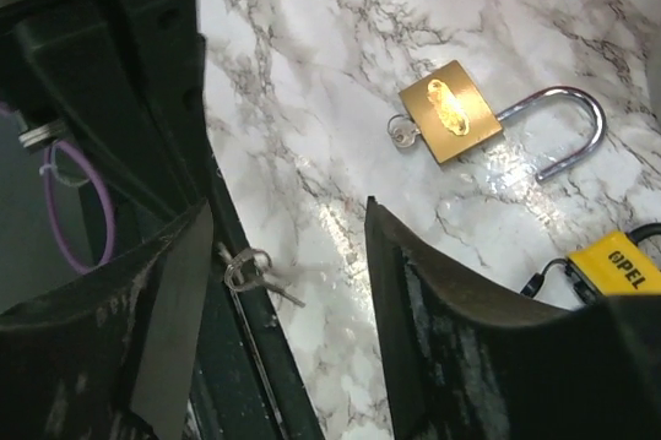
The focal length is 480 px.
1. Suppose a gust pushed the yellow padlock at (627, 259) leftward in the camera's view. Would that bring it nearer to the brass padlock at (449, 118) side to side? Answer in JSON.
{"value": "yes"}
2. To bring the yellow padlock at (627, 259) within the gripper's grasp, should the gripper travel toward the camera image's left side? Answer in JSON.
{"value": "no"}
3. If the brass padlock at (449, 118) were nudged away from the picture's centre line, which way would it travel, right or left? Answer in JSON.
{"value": "right"}
